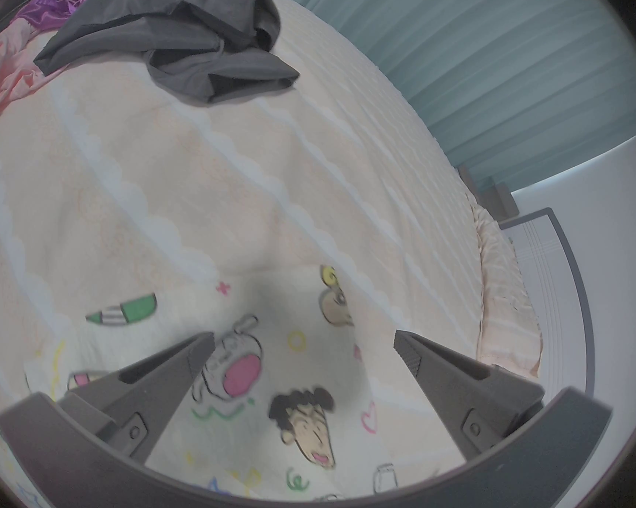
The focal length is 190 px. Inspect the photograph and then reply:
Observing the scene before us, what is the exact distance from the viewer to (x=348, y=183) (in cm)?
19.5

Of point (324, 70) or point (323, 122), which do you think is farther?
point (324, 70)

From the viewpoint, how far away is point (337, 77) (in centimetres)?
28.2

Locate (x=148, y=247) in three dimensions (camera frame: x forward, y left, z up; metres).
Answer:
(0.080, 0.091, 0.002)

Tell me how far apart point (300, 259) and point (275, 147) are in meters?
0.099

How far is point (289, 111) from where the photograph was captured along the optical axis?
171 millimetres

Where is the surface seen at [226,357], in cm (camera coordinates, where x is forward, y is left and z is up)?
(9.3, 5.0, -5.9)

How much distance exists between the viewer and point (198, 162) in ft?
0.346

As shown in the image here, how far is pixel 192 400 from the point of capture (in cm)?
7.3

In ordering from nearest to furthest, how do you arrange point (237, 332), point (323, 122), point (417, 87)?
1. point (237, 332)
2. point (323, 122)
3. point (417, 87)

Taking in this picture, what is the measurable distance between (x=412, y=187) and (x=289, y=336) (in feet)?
1.049

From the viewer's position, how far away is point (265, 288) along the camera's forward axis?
11.8 cm

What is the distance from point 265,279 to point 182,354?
0.066 metres

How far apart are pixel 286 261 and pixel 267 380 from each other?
0.079 metres

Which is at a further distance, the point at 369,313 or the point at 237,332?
the point at 369,313

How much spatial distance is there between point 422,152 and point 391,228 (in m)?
0.394

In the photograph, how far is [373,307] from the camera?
17.4cm

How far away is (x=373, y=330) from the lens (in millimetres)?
169

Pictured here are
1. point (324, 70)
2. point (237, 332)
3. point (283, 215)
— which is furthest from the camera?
point (324, 70)

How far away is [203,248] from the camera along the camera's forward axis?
0.099 m

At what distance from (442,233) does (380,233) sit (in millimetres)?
238

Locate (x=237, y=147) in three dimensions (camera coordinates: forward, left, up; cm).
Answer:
(12.6, 6.1, 8.2)
